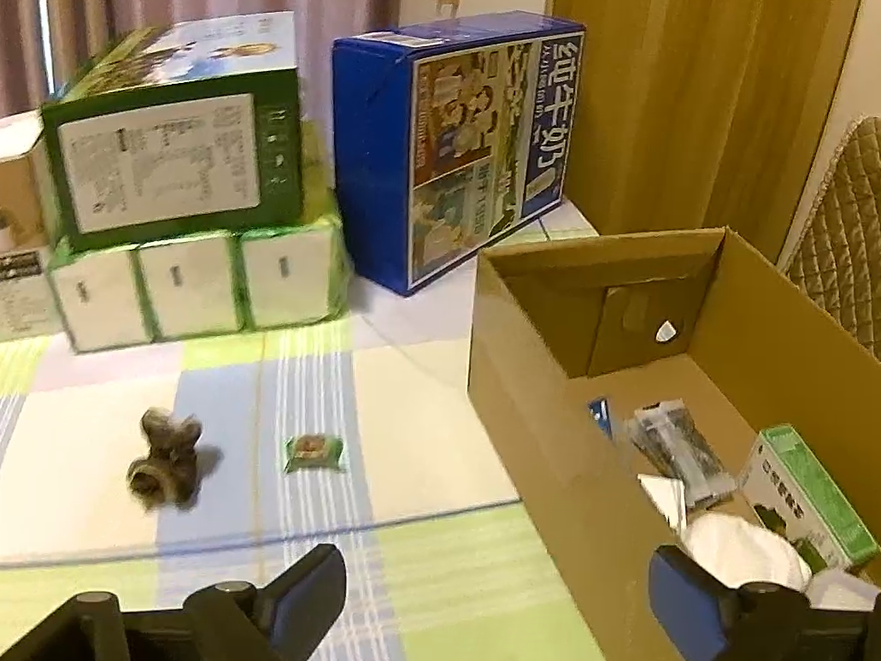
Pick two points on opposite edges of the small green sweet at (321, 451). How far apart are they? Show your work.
Actual size: about 4.0 cm
Edge pixels: (284, 454), (342, 450)
Size in pixels = sqrt((342 - 284)^2 + (454 - 450)^2) = 58 px
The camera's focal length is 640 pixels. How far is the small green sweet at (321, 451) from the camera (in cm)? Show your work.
Depth = focal length * actual size / size in pixels = 640 * 4.0 / 58 = 44.1 cm
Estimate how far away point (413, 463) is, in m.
0.44
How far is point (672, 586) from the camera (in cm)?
12.2
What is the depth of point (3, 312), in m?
0.45
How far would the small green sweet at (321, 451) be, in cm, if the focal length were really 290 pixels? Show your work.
Depth = focal length * actual size / size in pixels = 290 * 4.0 / 58 = 20.0 cm
